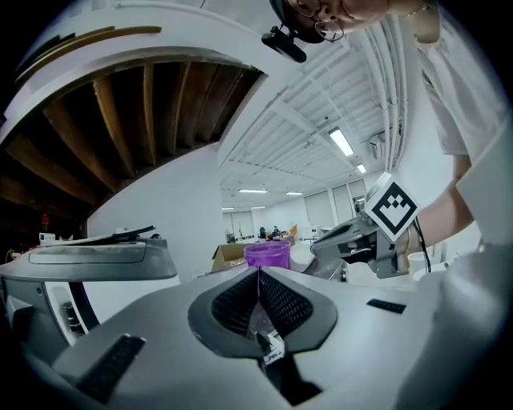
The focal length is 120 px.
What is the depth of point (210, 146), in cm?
166.2
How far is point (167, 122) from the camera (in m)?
0.82
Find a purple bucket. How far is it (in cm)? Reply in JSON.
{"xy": [275, 252], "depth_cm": 35.2}
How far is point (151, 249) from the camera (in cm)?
28.9
